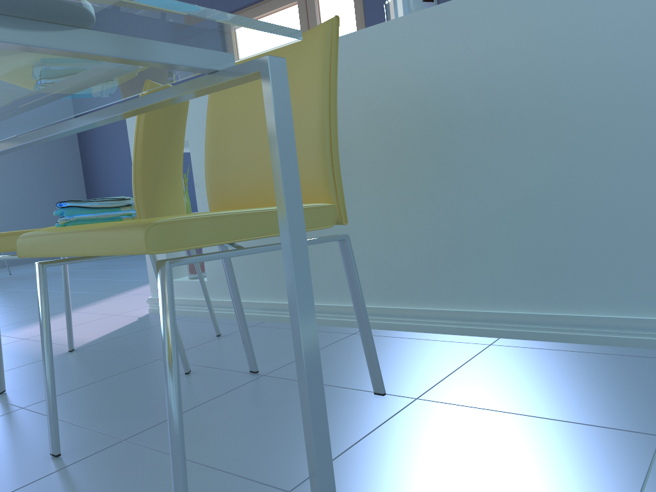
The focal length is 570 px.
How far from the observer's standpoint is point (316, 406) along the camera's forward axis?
70 cm

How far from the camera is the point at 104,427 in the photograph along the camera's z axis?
1066 millimetres

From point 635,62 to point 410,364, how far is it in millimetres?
758

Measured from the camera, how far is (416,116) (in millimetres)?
1418

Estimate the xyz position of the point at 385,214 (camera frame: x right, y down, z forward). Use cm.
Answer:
(15, -8, 151)

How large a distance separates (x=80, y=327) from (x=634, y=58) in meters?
1.92

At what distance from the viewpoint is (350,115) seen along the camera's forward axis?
5.04 ft

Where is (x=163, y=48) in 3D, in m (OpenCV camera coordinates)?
(-0.18, -0.22, 0.64)

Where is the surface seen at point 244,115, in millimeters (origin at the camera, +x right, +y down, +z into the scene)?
(-167, -261, 1137)

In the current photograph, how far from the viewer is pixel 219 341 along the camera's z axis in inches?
64.6

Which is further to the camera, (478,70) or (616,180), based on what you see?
(478,70)

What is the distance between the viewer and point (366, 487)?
2.46 feet

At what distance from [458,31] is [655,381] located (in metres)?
0.85

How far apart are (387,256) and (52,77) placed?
3.21 ft

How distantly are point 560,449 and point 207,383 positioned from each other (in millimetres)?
756

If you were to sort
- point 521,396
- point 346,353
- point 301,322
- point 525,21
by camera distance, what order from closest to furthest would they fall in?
point 301,322, point 521,396, point 525,21, point 346,353

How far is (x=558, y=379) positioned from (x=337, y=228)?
0.75 metres

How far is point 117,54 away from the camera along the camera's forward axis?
23.3 inches

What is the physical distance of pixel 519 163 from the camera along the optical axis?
4.20ft

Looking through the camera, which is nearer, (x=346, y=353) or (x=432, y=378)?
(x=432, y=378)

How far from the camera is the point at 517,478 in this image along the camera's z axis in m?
0.73

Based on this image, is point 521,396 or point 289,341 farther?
point 289,341

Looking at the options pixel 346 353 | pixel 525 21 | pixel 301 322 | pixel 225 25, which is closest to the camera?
pixel 225 25
